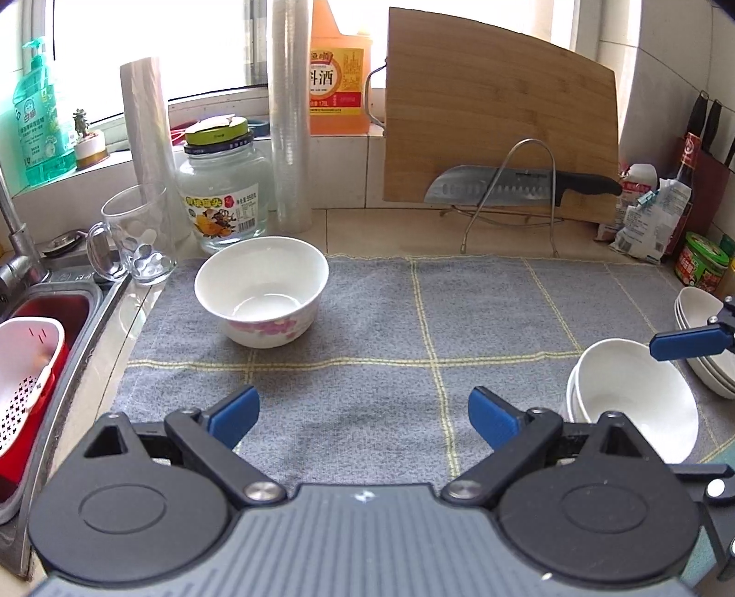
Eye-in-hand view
> Find the depth of the surface at [425, 490]. Measure in millimetres. Leave out the unit.
52
> Compute the depth of the surface at [291, 307] in camera coordinates. Measure in millimetres. Leave out the unit.
302
> Determine whether the surface at [97, 398] is positioned at a distance of less than 500 millimetres from the camera. (yes/no)
yes
> The surface at [394, 529]: more than 30 millimetres from the lens or not? (yes/no)
yes
> which of the surface at [473, 366] and the surface at [88, 153] does the camera see from farther away
surface at [88, 153]
